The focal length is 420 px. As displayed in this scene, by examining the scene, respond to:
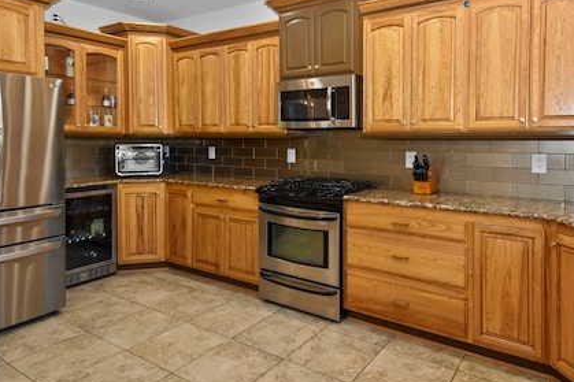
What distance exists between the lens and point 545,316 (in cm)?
218

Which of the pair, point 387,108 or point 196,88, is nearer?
point 387,108

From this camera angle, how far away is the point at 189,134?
4.32 m

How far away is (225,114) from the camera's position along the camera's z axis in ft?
13.1

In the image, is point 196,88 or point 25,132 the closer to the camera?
point 25,132

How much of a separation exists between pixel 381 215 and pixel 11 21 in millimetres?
2990

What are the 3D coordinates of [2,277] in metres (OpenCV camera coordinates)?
(-1.86, 0.57, 2.96)

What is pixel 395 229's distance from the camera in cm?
270

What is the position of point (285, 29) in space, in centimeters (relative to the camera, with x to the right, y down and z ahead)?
(0, -130, 341)

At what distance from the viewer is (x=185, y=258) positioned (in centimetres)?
414

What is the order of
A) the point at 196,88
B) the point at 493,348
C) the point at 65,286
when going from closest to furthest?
1. the point at 493,348
2. the point at 65,286
3. the point at 196,88

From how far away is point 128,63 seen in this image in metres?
4.26

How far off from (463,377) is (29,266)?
114 inches

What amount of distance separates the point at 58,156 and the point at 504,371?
10.7ft

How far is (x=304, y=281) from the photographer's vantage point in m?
3.16

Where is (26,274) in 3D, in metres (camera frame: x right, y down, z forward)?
(-1.77, 0.57, 3.08)

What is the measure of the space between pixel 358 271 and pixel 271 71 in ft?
6.05

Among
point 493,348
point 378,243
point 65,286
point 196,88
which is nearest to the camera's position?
point 493,348

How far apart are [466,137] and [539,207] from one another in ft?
2.24

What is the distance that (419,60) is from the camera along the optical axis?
2758mm

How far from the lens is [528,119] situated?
7.78 feet

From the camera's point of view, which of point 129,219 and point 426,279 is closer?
point 426,279

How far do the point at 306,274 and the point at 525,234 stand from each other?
1534mm
